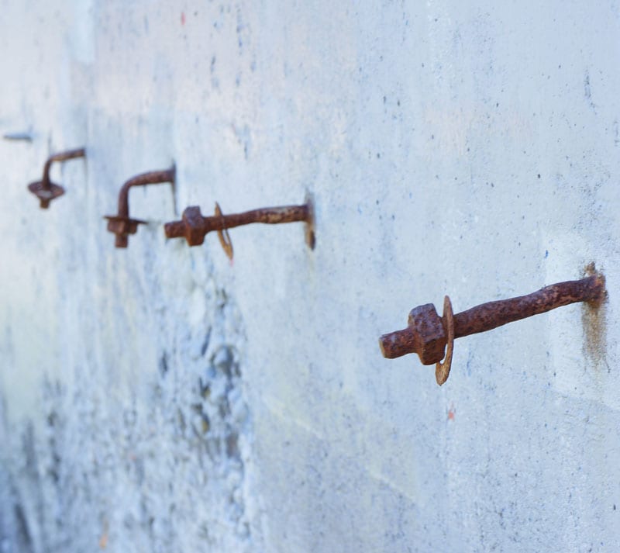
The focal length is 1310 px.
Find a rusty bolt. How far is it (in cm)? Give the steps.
Position in the image: (480, 319)
Endpoints: (382, 351), (604, 281)
Apparent size = sqrt((604 - 382)**2 + (351 - 281)**2) = 233 px
Physical size ~ 11.6 cm
Depth = focal length * physical size / apparent size = 1310 * 11.6 / 233 = 65.2 cm
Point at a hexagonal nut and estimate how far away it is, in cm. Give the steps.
Position in the image: (428, 333)
Endpoints: (421, 305), (434, 363)
Apparent size = sqrt((434 - 421)**2 + (363 - 305)**2) = 59 px
Physical size ~ 2.9 cm
Depth = focal length * physical size / apparent size = 1310 * 2.9 / 59 = 64.4 cm
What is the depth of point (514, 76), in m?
0.73
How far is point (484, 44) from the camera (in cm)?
75.5
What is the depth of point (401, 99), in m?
0.84
